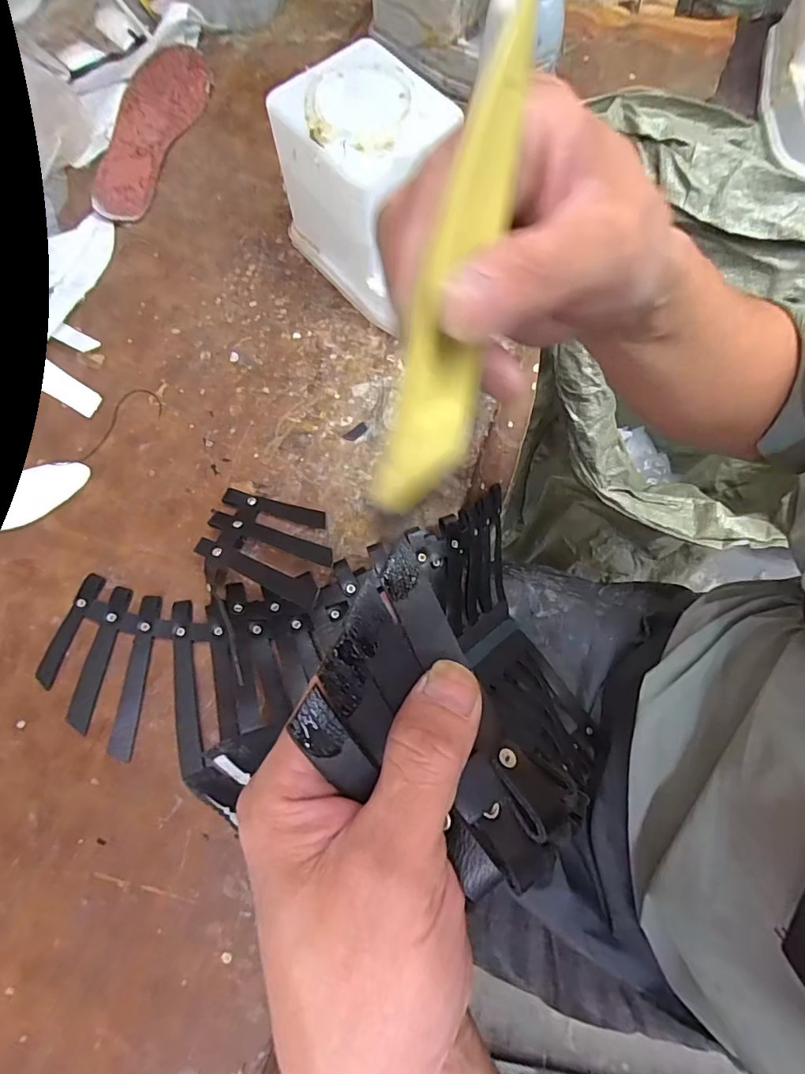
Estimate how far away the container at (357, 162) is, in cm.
38.8
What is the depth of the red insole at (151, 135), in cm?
48.4
